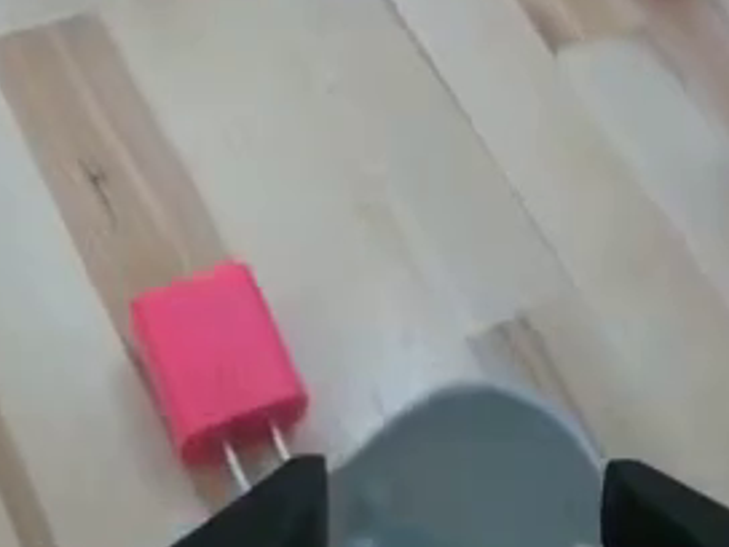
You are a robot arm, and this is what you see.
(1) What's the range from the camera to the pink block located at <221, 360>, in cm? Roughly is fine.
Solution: approx. 21 centimetres
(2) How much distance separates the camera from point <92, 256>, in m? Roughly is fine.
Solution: approx. 0.25 metres
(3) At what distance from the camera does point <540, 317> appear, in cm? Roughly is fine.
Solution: approx. 27 centimetres
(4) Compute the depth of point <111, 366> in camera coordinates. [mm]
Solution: approx. 237 millimetres
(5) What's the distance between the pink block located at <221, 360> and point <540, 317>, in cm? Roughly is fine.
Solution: approx. 10 centimetres
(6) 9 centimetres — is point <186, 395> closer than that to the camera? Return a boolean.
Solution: false
